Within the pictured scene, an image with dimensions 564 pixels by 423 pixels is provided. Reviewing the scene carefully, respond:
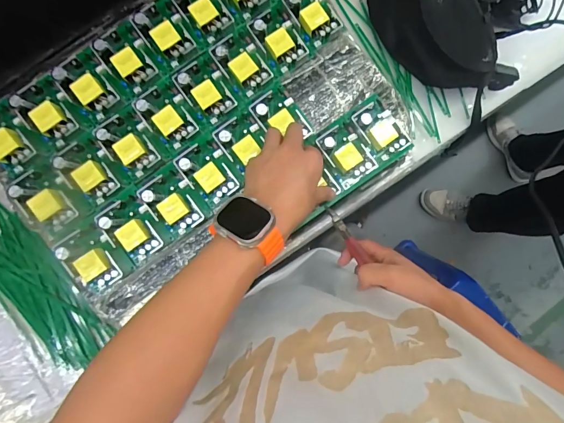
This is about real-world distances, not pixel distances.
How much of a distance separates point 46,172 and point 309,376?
42.4 cm

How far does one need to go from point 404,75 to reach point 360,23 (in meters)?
0.116

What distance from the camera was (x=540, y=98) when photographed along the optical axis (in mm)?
1309

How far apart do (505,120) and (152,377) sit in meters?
1.547

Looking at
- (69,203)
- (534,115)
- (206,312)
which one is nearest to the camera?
(206,312)

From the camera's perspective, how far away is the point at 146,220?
18.11 inches

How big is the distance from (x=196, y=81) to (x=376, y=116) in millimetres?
243

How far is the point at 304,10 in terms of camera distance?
0.475 m

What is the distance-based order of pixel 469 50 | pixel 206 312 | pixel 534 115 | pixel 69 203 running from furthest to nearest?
pixel 534 115 → pixel 469 50 → pixel 69 203 → pixel 206 312

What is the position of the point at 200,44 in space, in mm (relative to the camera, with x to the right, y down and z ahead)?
(-107, -221, 491)

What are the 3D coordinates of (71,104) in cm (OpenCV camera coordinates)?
(-25.9, -13.3, 46.9)

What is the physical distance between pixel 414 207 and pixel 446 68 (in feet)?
2.944

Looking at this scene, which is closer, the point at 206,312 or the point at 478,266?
the point at 206,312

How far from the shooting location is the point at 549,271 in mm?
1372

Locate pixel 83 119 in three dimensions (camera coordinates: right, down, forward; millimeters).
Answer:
(-247, -116, 473)

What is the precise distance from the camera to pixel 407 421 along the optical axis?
8.28 inches

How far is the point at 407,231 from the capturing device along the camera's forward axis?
4.692ft

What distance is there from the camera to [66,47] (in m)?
0.566

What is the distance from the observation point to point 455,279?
996 mm

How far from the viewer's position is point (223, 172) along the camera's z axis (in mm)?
468

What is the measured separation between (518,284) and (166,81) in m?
1.507

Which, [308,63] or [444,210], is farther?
[444,210]
